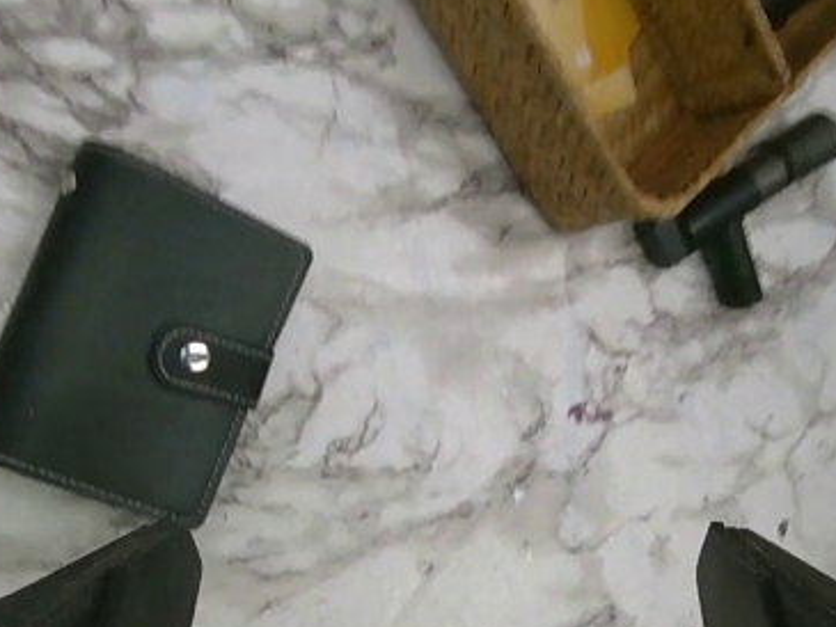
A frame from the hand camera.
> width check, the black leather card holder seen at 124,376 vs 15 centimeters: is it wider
No.
